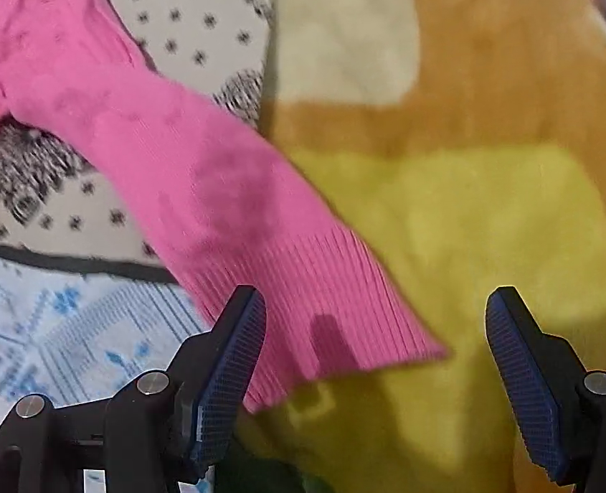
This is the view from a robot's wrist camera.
I want to know how far pixel (x=583, y=115) is from pixel (x=534, y=47). Measure in cm.
3.9 cm

How much distance lies between pixel (x=386, y=209) and pixel (x=241, y=181), point to point in cm?
5.8 cm

Pixel (x=22, y=298) is how far from pixel (x=386, y=135) in cm?
16.2 cm

At what distance from the camera does pixel (x=22, y=298) appear in cm?
14.5 cm

Is it pixel (x=583, y=115) or pixel (x=249, y=13) that's farther from the camera?
Pixel (x=249, y=13)

How far away from the viewer does pixel (x=386, y=209) sit in cm?
17.3 cm

Find the distance between pixel (x=386, y=135) and the camera. Measure in cm.
17.7 cm

Along the viewing direction, how far away is pixel (x=241, y=181) in cm?
15.8 cm

